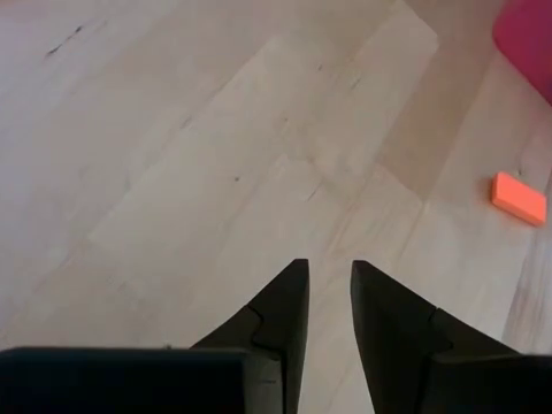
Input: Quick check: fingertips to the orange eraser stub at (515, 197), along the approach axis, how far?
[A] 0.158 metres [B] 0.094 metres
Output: [A] 0.158 metres
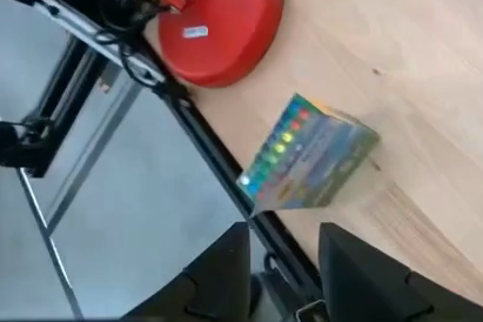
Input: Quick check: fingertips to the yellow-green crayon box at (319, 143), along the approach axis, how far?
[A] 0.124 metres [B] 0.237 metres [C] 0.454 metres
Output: [A] 0.124 metres
